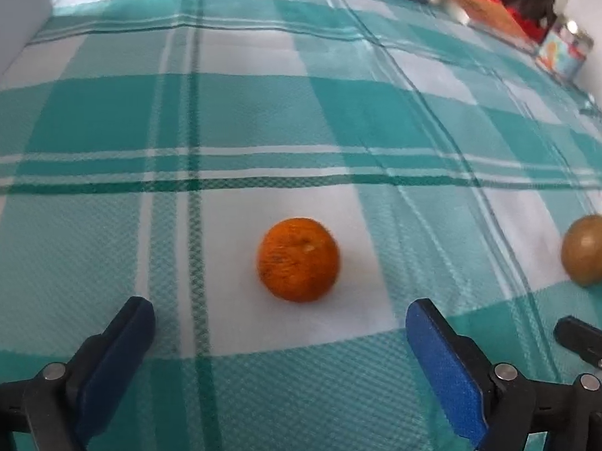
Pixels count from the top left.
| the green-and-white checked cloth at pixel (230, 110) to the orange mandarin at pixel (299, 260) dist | 112 millimeters |
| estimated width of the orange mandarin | 31 millimeters |
